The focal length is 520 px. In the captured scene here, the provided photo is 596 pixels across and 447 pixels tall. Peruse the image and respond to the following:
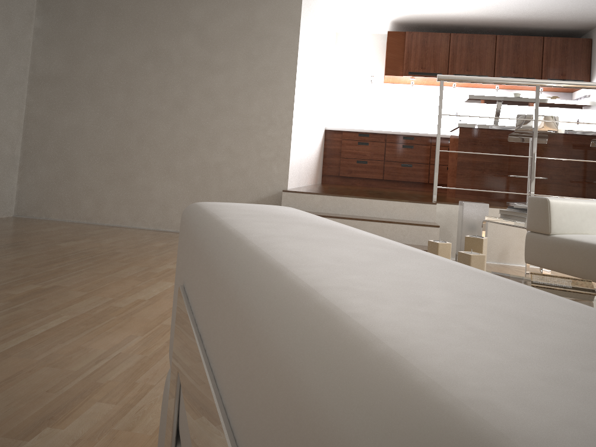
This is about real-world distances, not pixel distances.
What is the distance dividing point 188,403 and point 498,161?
5.48 m

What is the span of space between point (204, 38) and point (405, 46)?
3.60 metres

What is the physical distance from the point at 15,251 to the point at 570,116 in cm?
723

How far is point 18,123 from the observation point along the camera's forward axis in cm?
463

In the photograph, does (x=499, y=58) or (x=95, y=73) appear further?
(x=499, y=58)

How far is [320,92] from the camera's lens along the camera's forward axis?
6250 millimetres

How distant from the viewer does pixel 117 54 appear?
14.8ft

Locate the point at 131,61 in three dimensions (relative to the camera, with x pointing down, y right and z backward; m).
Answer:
(-1.44, -1.50, -4.51)

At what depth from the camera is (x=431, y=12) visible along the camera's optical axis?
6.45m

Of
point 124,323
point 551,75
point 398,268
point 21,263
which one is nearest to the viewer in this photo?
point 398,268

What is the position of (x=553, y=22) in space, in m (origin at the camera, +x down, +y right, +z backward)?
(-2.61, 3.36, -6.50)

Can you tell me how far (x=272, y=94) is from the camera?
172 inches

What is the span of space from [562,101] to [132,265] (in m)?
4.35

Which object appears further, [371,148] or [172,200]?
[371,148]

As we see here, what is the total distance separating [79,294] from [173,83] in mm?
2584

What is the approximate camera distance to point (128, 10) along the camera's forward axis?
4.47m

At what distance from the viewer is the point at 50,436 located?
4.06 ft

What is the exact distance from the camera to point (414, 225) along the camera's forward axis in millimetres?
3806

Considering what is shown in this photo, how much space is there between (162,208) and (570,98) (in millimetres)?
6079

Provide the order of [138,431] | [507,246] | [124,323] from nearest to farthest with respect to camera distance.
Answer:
1. [138,431]
2. [124,323]
3. [507,246]

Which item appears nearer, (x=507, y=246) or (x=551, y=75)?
(x=507, y=246)

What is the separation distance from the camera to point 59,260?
3.07 m

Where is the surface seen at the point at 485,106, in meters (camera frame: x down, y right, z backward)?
(-1.72, 2.79, -7.53)
